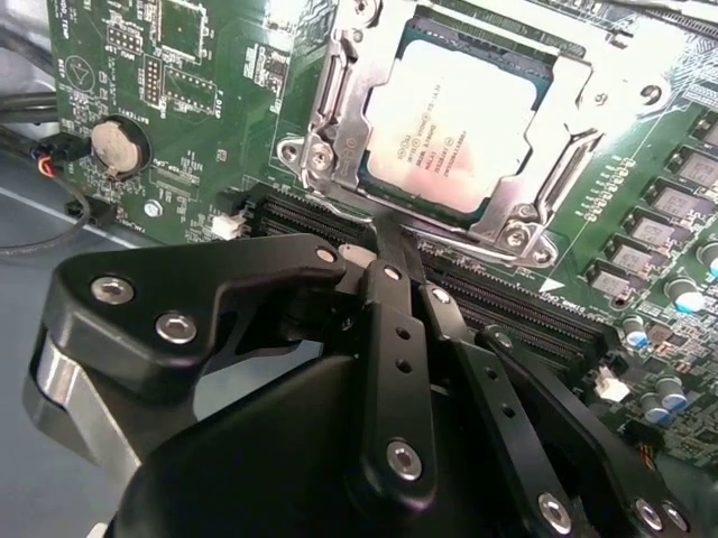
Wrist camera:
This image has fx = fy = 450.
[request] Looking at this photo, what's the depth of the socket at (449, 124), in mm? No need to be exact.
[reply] The depth of the socket at (449, 124) is 131 mm.
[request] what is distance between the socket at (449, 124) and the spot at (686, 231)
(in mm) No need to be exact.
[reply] A string stretched from the socket at (449, 124) to the spot at (686, 231) would measure 81 mm.
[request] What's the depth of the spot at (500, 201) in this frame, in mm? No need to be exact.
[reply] By my estimate, the spot at (500, 201) is 140 mm from the camera.
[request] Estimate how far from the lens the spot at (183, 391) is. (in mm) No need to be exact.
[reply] Measured from the camera, the spot at (183, 391) is 71 mm away.
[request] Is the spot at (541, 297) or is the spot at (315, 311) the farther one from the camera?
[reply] Out of the spot at (541, 297) and the spot at (315, 311), the one further from the camera is the spot at (541, 297).
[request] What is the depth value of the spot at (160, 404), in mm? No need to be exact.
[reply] Along the camera's viewing axis, the spot at (160, 404) is 70 mm out.
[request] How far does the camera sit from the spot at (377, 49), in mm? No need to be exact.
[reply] From where the picture was taken, the spot at (377, 49) is about 127 mm away.
